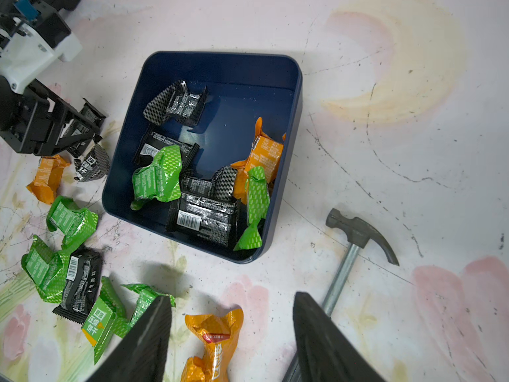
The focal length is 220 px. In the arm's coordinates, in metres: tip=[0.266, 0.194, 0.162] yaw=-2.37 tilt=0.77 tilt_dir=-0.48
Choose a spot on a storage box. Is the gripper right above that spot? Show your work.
Storage box: at (225, 68)
Spot straight below the gripper: (272, 270)
Offset right in the image: about -0.041 m
Offset up in the image: about 0.209 m
Image right, in the arm's axes = (cos(yaw), sin(yaw)) = (cos(-2.37), sin(-2.37)) = (-0.717, -0.697)
Image up, in the arm's axes = (-sin(yaw), cos(yaw)) = (0.697, -0.717)
Move = offset right * image right + offset up * image up = -0.041 * (-0.717, -0.697) + 0.209 * (0.697, -0.717) = (0.175, -0.121) m
New position = tip + move = (0.266, 0.194) + (0.175, -0.121) = (0.441, 0.073) m
Length of the move = sqrt(0.175^2 + (-0.121)^2) = 0.213 m
Lined up (within 0.02 m)? 0.213 >= 0.02, so no
